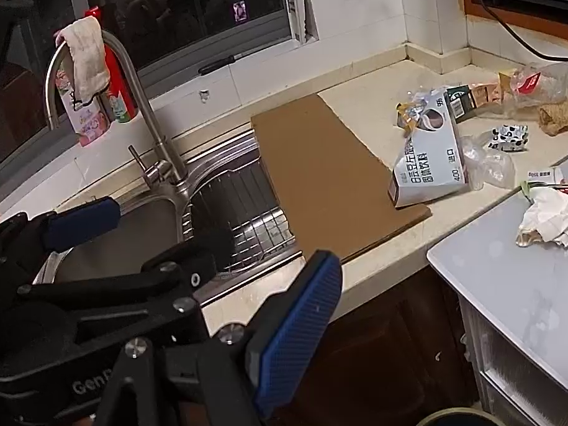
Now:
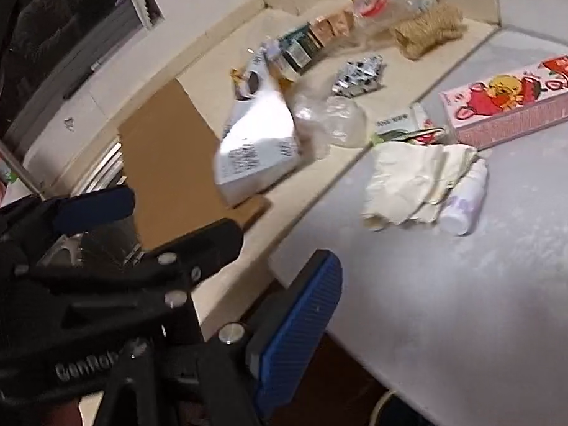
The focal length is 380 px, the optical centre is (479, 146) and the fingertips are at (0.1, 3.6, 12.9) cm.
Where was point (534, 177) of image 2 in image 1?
out of view
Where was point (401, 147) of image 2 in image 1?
[552, 192]
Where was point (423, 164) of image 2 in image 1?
[567, 206]
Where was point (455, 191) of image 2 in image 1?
out of view
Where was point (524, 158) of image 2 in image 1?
out of view
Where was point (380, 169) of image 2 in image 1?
[535, 203]
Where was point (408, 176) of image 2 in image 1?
[555, 212]
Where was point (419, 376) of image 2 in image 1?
[544, 346]
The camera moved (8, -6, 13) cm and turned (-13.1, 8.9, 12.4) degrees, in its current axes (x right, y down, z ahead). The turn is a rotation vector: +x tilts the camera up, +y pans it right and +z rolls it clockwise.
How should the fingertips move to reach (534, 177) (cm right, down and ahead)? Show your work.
In image 1: out of view, so can't triangulate
Depth: about 32.0 cm
Right of the camera = (x - centre x) * depth / focal length = (534 - 479) * 32.0 / 380 = 4.6 cm
Down from the camera = (y - centre y) * depth / focal length = (177 - 146) * 32.0 / 380 = 2.6 cm
Offset = (right, down, depth) - fingertips = (4.6, 2.6, 32.0) - (0.1, 3.6, 12.9) = (4.5, -1.0, 19.1) cm
Between the fingers? no
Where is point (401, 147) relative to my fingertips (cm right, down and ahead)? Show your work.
In image 1: (552, 192)
Lens distortion: small
Without the rotation = (552, 192) rotated by (13.1, -8.9, -12.4) degrees = (491, 95)
Parallax in x = 491 - 401 = 90 px
Pixels from centre = 491 - 479 = 12 px
Depth = (focal length * move right - pixels from centre * move ahead) / parallax = (380 * 8 - 12 * 13) / 90 = (3040 - 156) / 90 = 2884 / 90 = 32.0 cm
Right of the camera = (x - centre x) * depth / focal length = (401 - 479) * 32.0 / 380 = -6.6 cm
Down from the camera = (y - centre y) * depth / focal length = (147 - 146) * 32.0 / 380 = 0.1 cm
Offset = (right, down, depth) - fingertips = (-6.6, 0.1, 32.0) - (0.1, 3.6, 12.9) = (-6.7, -3.5, 19.1) cm
Between the fingers? no
